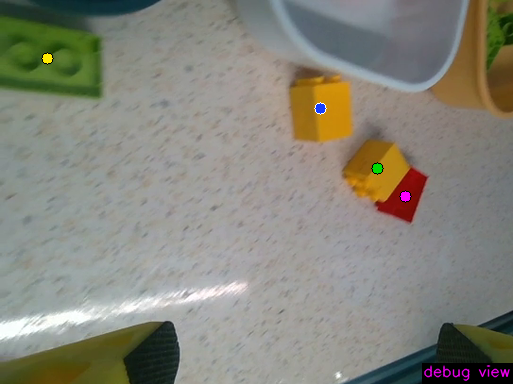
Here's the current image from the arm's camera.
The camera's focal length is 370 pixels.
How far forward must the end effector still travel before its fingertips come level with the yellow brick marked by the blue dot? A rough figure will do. 18 cm
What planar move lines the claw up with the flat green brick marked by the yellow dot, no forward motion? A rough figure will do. left by 13 cm / up by 6 cm
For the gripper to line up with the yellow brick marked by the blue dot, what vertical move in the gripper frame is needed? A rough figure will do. up by 2 cm
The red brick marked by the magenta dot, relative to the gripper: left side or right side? right
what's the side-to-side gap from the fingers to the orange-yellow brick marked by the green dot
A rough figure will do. right by 5 cm
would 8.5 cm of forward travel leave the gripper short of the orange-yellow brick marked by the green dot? yes
